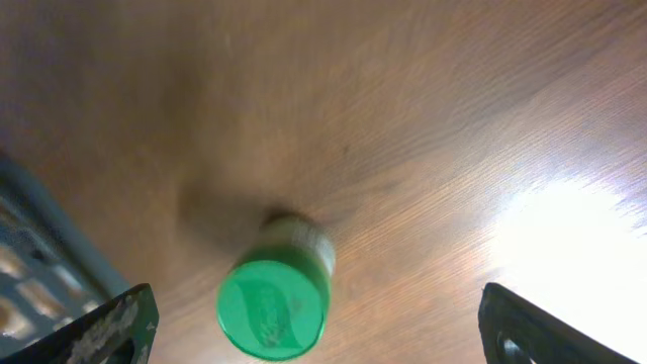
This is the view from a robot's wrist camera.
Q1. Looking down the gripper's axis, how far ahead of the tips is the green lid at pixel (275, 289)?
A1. 7.3cm

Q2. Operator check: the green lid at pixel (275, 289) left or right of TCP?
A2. left

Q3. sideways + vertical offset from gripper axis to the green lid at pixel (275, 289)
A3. left by 2.6cm; down by 6.4cm

